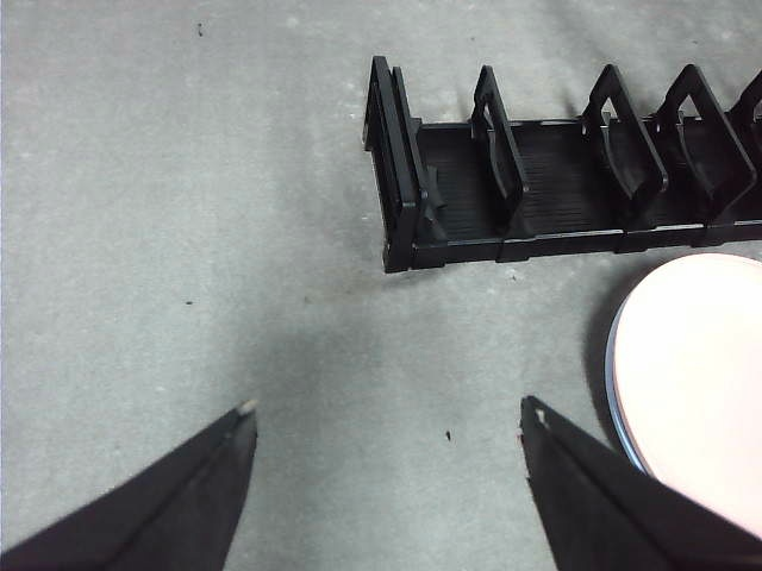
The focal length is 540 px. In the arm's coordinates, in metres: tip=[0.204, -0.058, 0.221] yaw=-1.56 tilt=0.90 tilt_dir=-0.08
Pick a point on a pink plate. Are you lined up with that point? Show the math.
Pink plate: pixel (697, 381)
Going straight down, the gripper lands at: (351, 530)
Error right in the picture: about 0.223 m
Error up in the picture: about 0.091 m
Picture right, in the arm's axes = (cos(yaw), sin(yaw)) = (cos(-1.56), sin(-1.56)) = (0.011, -1.000)
Picture up, in the arm's axes = (-sin(yaw), cos(yaw)) = (1.000, 0.011)
Move = error right * picture right + error up * picture up = 0.223 * (0.011, -1.000) + 0.091 * (1.000, 0.011) = (0.093, -0.222) m
New position = tip + move = (0.204, -0.058) + (0.093, -0.222) = (0.297, -0.280) m
Length of the move = sqrt(0.093^2 + (-0.222)^2) = 0.241 m
Lined up (within 0.02 m)? 0.241 >= 0.02, so no
